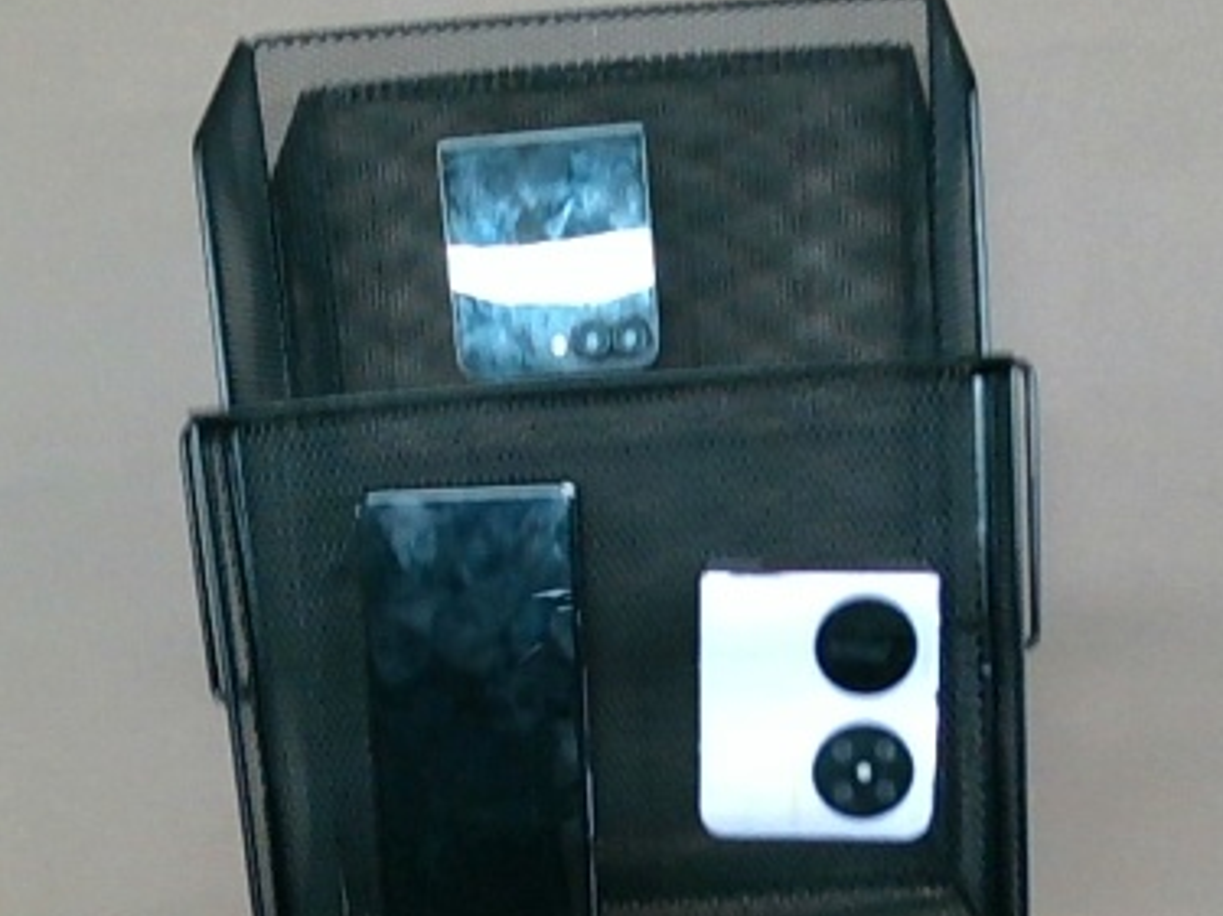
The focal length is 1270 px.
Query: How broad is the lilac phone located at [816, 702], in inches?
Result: 3.0
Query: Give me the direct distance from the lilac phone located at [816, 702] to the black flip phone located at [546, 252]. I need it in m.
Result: 0.189
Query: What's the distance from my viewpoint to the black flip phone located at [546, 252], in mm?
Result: 451
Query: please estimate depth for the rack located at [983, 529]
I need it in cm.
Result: 40.7
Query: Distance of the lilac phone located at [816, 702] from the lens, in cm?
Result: 39.6
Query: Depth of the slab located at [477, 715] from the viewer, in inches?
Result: 16.1
